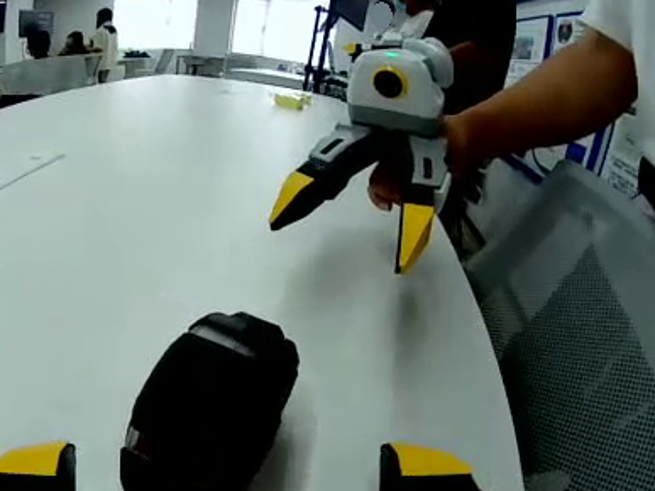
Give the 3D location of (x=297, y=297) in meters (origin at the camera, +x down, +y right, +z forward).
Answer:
(0.040, -0.024, 0.276)

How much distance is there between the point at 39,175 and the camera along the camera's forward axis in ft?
1.156

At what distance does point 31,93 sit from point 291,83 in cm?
230.0

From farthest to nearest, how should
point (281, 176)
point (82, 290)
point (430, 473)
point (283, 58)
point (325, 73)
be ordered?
1. point (283, 58)
2. point (325, 73)
3. point (281, 176)
4. point (82, 290)
5. point (430, 473)

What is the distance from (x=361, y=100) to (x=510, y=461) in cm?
28.7

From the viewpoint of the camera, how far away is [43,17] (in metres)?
2.505

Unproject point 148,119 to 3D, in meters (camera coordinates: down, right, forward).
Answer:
(-0.291, -0.377, 0.680)

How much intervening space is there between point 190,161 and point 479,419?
474mm

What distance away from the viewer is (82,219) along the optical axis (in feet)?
0.946

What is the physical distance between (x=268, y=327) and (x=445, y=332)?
20.7 centimetres

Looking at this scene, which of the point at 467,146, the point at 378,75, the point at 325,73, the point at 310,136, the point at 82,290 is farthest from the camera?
the point at 325,73

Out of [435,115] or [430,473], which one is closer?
[430,473]

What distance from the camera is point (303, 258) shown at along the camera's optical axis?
0.328 metres

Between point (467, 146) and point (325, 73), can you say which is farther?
point (325, 73)

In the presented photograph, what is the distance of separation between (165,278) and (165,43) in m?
6.180

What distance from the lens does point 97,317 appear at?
195 mm

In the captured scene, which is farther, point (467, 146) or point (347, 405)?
point (467, 146)

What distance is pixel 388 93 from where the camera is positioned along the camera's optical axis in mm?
260

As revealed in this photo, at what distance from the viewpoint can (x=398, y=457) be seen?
0.307 ft

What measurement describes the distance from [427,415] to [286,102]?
3.586 feet

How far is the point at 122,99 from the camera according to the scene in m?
0.877

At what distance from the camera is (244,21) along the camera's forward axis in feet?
15.813

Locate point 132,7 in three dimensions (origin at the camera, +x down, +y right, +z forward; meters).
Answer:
(-4.315, -2.993, 4.506)
